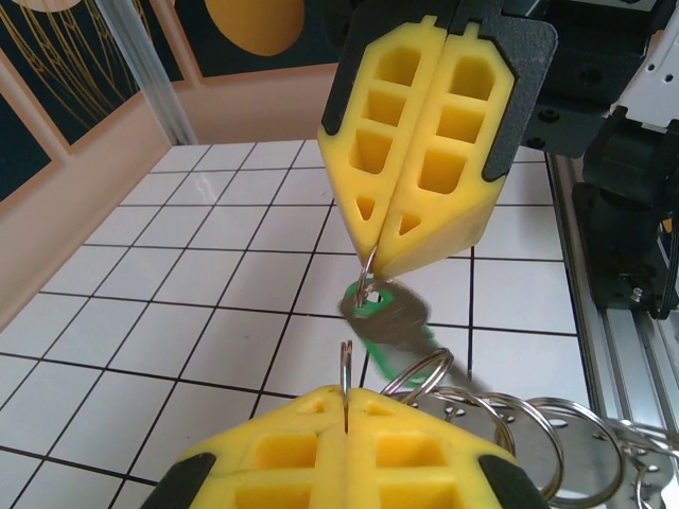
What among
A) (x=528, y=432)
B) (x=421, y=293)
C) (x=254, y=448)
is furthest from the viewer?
(x=421, y=293)

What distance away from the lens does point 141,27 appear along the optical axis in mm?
761

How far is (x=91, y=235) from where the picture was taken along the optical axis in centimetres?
68.7

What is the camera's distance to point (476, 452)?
0.212ft

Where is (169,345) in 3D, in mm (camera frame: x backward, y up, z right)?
(-489, -103, -197)

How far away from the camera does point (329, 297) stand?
1.627ft

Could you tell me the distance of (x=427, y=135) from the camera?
0.351ft

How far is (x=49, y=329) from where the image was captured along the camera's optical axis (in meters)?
0.546

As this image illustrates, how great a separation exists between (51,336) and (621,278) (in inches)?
26.50

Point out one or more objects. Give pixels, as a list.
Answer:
- keys (387, 313)

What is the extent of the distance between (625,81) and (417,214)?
0.270 ft

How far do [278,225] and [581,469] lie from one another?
45.2 cm

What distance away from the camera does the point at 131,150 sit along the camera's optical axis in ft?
2.643

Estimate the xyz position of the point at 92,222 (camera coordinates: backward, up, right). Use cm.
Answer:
(-70.7, 5.9, -41.5)

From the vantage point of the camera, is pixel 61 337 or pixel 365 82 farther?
pixel 61 337

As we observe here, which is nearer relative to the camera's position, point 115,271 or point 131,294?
point 131,294

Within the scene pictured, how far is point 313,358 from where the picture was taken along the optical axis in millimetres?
439

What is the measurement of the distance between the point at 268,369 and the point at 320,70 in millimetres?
548
